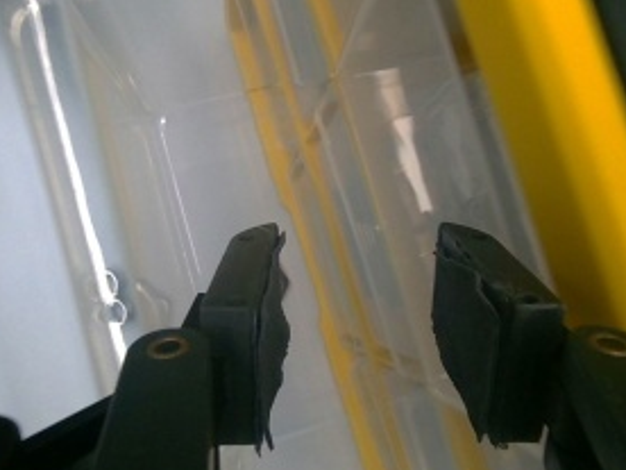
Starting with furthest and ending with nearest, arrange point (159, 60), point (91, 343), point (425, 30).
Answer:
point (159, 60) → point (91, 343) → point (425, 30)

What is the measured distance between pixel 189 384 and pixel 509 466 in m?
0.118

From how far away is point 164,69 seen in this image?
383mm

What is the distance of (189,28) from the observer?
389 millimetres

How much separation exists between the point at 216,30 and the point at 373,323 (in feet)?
0.894

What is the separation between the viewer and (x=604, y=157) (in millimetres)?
75

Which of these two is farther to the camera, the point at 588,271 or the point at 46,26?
the point at 46,26

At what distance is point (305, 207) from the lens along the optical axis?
1.157 ft

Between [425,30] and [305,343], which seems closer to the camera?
[425,30]

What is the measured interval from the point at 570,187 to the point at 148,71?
0.366 m

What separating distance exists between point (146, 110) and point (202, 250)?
0.384 feet

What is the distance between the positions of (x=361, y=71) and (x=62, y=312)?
0.299 metres

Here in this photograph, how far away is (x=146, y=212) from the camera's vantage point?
371mm

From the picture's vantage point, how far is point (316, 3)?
18.0cm

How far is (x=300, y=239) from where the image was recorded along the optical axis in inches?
14.53

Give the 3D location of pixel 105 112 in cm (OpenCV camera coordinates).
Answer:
(-15.8, -9.3, 37.3)

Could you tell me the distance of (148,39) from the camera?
384 millimetres

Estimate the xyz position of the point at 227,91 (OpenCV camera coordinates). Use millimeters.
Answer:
(-67, -113, 388)

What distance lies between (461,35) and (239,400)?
0.081m

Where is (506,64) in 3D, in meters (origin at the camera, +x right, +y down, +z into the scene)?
(0.033, -0.029, 0.084)

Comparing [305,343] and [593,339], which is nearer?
[593,339]

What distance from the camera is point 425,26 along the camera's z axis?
11.1cm

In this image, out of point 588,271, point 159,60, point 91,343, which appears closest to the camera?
point 588,271
